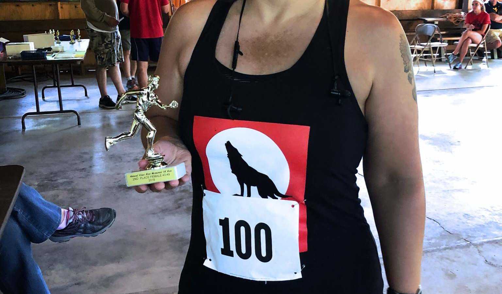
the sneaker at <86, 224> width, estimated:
0.11 m
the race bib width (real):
0.19 m
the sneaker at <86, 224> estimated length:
0.27 m
